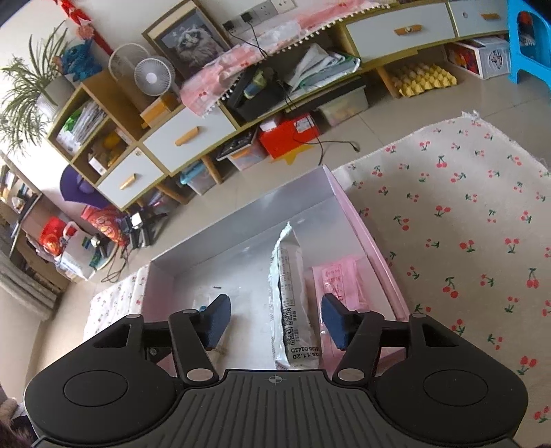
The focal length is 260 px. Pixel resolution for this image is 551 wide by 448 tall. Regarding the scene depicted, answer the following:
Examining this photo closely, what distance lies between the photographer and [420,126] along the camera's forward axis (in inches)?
28.46

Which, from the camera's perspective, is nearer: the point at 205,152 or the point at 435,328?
the point at 435,328

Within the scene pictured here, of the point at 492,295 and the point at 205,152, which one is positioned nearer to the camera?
the point at 492,295

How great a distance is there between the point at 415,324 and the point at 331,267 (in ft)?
0.40

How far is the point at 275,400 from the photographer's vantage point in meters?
0.05

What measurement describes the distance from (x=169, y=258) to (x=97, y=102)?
3.049 feet

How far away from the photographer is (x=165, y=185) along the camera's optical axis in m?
1.14

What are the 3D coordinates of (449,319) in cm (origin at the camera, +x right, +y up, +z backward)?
(12.5, -6.0, -14.9)

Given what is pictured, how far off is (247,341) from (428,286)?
166 millimetres

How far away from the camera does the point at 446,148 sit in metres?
0.23

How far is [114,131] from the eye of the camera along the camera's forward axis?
1.00 metres

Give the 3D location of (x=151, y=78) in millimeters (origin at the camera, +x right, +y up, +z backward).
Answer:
(-518, 656, -821)

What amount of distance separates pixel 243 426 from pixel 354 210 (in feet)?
0.60

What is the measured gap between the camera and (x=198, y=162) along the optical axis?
1.11 m

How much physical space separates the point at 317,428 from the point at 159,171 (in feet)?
3.85

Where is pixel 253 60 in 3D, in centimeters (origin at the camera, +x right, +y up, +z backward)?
(-7.8, 61.2, -73.2)

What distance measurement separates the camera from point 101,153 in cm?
100.1

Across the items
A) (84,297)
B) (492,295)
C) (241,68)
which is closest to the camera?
(492,295)

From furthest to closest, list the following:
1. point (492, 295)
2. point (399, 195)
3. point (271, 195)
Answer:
point (271, 195)
point (399, 195)
point (492, 295)

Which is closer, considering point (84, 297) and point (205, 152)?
point (205, 152)

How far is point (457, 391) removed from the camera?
1.63 inches

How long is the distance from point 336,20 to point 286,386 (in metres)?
0.97

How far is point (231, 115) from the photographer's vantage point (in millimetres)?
886
